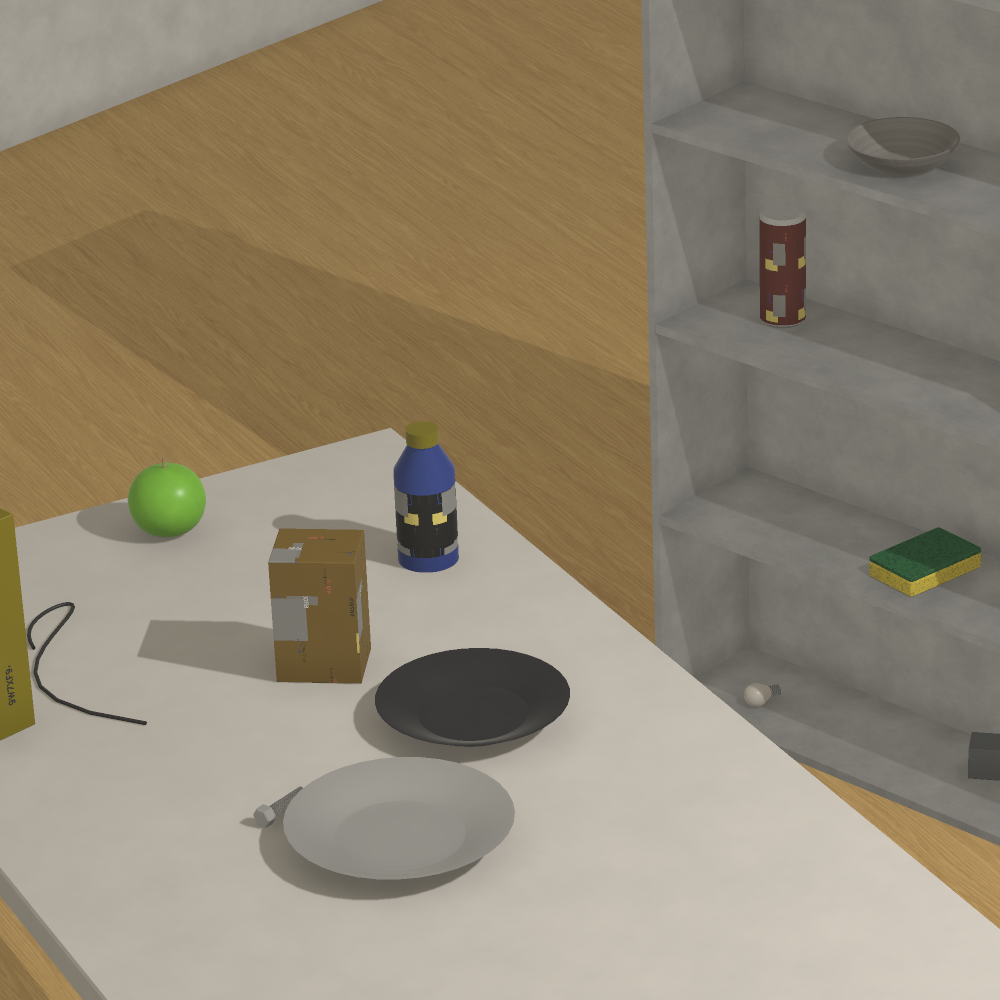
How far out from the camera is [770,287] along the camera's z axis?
176.58 inches

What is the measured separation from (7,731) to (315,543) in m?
0.308

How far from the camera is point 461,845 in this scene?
10.348 feet

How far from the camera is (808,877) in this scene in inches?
122.08

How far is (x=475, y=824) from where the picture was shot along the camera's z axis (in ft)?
10.417

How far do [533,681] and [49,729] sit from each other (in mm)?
415

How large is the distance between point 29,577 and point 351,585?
15.29 inches

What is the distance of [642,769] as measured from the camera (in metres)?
3.257

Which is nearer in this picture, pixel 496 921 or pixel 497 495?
pixel 496 921

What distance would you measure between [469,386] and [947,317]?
4.163 ft

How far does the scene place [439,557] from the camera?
3.574 m

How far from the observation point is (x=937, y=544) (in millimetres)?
4498

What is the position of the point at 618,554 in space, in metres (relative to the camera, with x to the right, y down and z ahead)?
(0.154, 0.071, 5.112)

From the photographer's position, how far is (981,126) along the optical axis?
430.2 cm

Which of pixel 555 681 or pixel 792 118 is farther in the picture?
pixel 792 118

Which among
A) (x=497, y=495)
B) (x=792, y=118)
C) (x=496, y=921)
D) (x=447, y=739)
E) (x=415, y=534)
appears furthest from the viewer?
(x=497, y=495)

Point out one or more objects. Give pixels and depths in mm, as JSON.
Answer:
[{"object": "bolt", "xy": [273, 810], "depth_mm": 3201}, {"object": "bottle", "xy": [425, 502], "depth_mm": 3545}]

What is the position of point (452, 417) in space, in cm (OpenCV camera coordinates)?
(-6.6, -11.5, 549.3)
